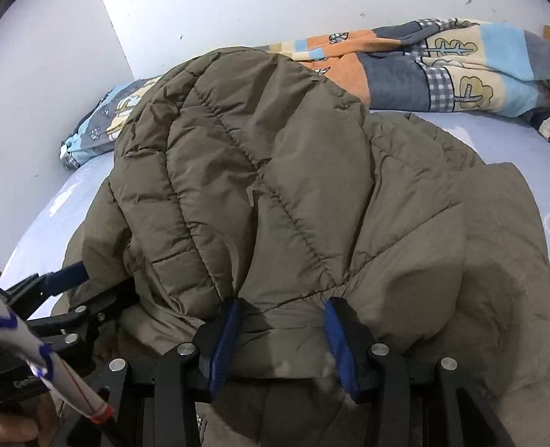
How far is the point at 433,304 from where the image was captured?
3.60 inches

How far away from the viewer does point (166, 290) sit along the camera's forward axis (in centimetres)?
10.9

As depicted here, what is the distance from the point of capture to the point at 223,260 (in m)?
0.114

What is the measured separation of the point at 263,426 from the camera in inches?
3.55

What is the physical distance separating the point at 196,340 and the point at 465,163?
0.243 m

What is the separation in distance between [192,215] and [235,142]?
0.046 m

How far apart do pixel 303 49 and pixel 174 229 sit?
0.533 meters

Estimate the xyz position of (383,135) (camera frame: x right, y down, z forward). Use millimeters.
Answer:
(70, -59, 137)

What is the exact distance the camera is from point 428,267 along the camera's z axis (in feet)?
0.314

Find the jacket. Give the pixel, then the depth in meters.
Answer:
(277, 191), 0.121 meters

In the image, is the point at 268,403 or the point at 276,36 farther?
the point at 276,36

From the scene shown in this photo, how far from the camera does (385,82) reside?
13.30 inches

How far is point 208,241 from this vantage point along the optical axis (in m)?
0.115

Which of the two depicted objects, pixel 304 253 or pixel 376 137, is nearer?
pixel 304 253

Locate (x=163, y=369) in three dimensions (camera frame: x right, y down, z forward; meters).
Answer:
(-0.035, 0.044, 0.058)

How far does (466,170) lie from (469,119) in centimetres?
30.8

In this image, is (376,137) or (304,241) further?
(376,137)

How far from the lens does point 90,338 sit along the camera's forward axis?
3.35 inches
